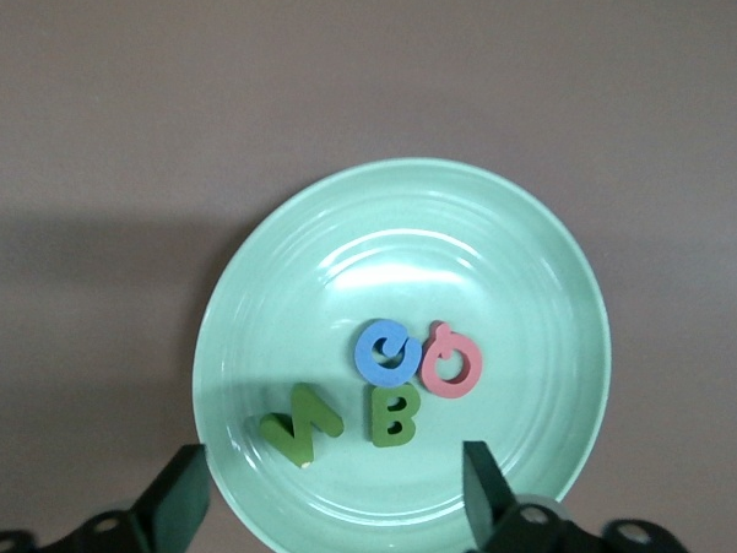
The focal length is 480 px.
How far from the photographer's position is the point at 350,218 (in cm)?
21.4

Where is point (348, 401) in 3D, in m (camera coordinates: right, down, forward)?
(-0.009, 0.059, 0.225)

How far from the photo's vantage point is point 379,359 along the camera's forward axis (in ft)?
0.741

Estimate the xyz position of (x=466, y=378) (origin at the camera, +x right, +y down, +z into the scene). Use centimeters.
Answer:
(4.8, 5.0, 23.3)

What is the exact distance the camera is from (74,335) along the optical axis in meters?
0.204

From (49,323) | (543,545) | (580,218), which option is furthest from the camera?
(580,218)

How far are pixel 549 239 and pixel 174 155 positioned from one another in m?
0.177

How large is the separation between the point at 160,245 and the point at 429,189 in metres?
0.124

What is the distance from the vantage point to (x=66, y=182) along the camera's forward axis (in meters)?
0.201

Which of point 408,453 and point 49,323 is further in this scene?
point 408,453

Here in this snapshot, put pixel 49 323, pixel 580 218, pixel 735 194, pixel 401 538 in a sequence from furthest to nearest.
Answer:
pixel 735 194
pixel 580 218
pixel 401 538
pixel 49 323

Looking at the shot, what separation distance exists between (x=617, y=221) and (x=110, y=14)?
10.46 inches

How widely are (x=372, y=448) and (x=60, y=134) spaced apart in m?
0.198

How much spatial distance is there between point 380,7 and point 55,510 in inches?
10.77

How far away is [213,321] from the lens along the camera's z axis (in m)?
0.197

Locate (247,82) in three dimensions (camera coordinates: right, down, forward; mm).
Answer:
(-55, -88, 215)

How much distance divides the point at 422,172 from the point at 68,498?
21.4 cm

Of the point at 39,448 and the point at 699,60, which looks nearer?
the point at 39,448

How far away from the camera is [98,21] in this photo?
0.201 m

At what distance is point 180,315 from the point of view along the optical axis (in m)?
0.213

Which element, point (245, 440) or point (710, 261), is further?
point (710, 261)

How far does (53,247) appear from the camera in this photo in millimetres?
201

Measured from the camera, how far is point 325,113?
0.731 ft
